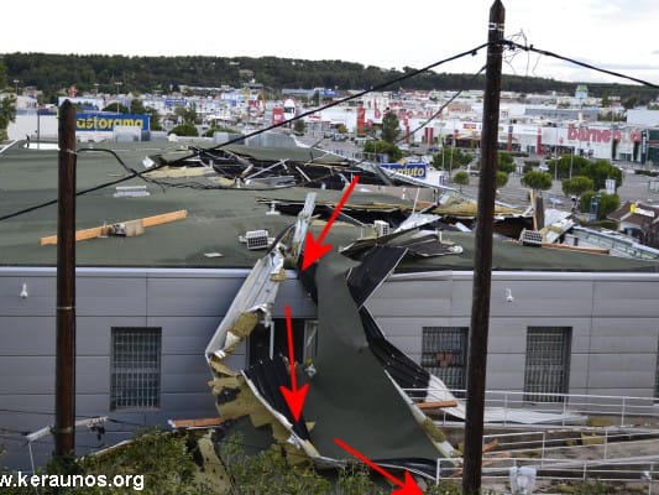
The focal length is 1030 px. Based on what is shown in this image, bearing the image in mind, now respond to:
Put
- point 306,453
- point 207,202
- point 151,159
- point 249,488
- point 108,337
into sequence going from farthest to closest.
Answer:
point 151,159
point 207,202
point 108,337
point 306,453
point 249,488

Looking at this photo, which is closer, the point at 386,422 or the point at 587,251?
the point at 386,422

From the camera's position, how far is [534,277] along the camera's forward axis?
1771 centimetres

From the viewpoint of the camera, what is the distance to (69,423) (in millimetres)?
11170

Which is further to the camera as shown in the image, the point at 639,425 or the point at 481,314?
the point at 639,425

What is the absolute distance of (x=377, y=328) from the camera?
16.5m

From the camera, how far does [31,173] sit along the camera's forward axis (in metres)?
35.2

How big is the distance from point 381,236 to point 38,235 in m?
6.93

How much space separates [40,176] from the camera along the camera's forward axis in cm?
3434

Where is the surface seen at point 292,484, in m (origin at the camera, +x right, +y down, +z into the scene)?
(-0.34, 2.16, 9.40)

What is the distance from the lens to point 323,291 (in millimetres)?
16328

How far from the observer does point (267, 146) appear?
53.5 meters

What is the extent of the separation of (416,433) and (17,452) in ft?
21.6

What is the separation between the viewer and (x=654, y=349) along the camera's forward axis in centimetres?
1816

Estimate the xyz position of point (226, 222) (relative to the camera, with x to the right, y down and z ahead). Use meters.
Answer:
(-2.30, -0.57, 23.06)

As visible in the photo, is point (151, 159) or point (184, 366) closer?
point (184, 366)

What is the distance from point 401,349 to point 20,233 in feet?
27.6

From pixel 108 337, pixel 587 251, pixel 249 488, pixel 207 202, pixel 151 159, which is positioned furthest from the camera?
pixel 151 159

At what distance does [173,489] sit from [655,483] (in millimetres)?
8510

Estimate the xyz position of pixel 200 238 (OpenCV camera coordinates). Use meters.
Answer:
(-2.57, -0.19, 20.55)

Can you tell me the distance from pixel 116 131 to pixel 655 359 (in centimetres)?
4774

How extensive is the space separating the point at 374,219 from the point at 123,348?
383 inches

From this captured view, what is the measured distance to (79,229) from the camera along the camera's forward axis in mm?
20825
